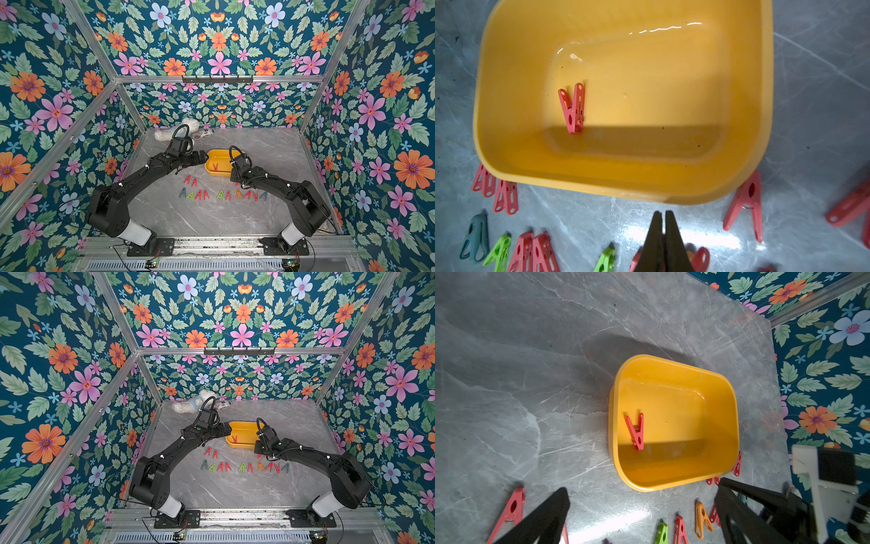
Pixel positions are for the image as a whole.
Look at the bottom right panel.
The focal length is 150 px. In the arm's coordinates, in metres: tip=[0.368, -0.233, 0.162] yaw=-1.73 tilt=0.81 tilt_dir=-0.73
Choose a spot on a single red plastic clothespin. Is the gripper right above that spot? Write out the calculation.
Single red plastic clothespin: pixel (633, 433)
Spot straight below the gripper: (595, 463)
Offset right in the image: about 0.052 m
Offset up in the image: about 0.042 m
Image right, in the arm's axes = (cos(yaw), sin(yaw)) = (cos(-1.73), sin(-1.73)) = (-0.159, -0.987)
Image up, in the arm's axes = (-sin(yaw), cos(yaw)) = (0.987, -0.159)
Move = offset right * image right + offset up * image up = 0.052 * (-0.159, -0.987) + 0.042 * (0.987, -0.159) = (0.033, -0.058) m
Target = tip + move = (0.368, -0.233) + (0.033, -0.058) = (0.401, -0.291) m
Length of the move = sqrt(0.033^2 + (-0.058)^2) = 0.067 m
Lined up (within 0.02 m)? 0.067 >= 0.02, so no
